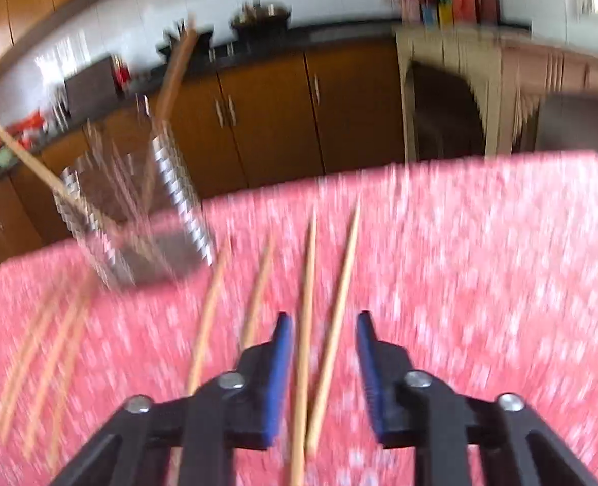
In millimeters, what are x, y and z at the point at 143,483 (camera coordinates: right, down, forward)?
(-36, 52, 47)

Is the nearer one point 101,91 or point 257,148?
point 257,148

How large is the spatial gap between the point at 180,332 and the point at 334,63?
1.260 m

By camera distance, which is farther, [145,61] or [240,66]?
[145,61]

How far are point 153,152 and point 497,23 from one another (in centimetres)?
191.0

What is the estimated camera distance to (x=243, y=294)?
273 mm

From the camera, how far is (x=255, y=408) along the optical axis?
0.233 feet

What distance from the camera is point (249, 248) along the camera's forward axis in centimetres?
32.1

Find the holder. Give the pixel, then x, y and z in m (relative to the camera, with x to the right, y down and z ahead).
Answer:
(138,219), at (-0.151, -0.022, 0.265)

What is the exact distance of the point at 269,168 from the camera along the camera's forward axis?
4.807 feet

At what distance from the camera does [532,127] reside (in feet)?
4.083

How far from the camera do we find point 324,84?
1.220 m

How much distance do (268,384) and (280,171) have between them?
4.769ft

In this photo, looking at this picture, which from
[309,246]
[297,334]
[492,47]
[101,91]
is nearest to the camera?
[297,334]

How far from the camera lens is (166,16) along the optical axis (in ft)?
4.479

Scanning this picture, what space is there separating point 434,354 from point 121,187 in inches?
11.43

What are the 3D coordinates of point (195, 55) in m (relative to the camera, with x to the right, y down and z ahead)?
(-0.533, -0.929, 1.288)

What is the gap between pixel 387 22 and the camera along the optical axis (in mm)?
1456
